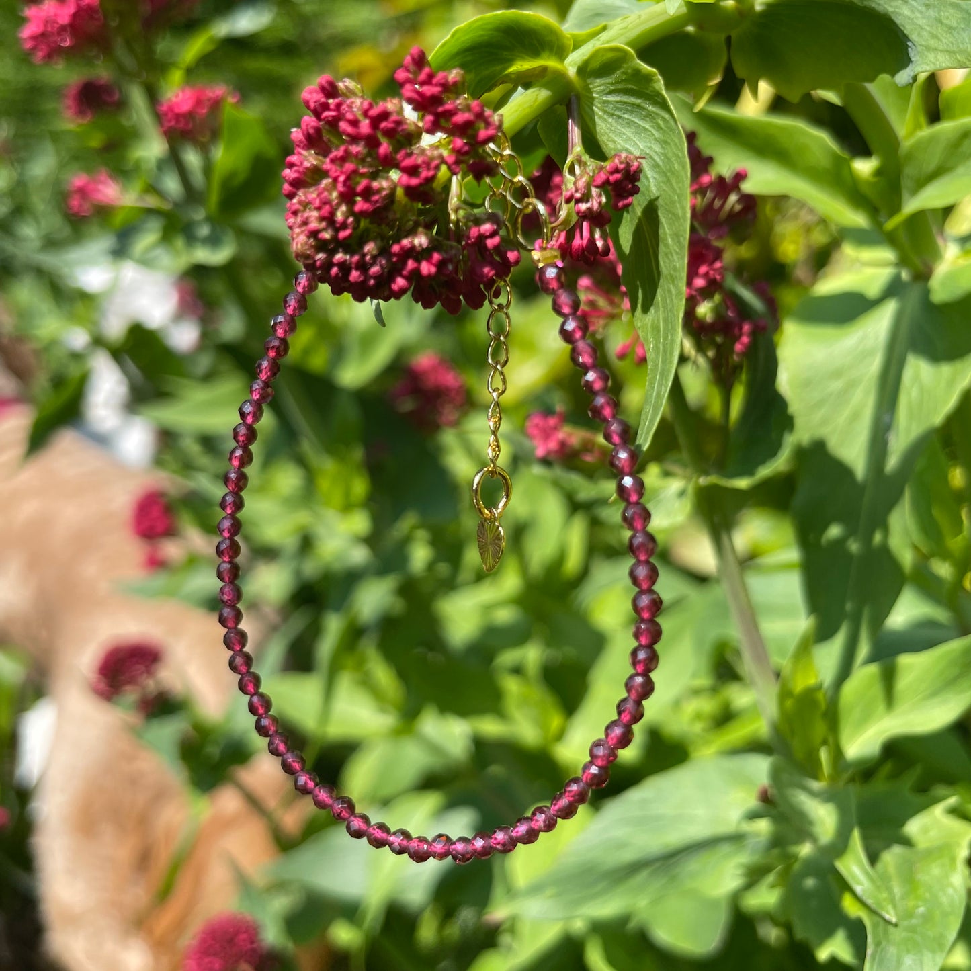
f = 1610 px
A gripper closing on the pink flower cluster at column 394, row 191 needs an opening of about 2.7 centimetres.
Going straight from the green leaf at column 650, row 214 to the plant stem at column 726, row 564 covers 7.1 centimetres.
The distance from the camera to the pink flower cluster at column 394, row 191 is 17.4 centimetres.
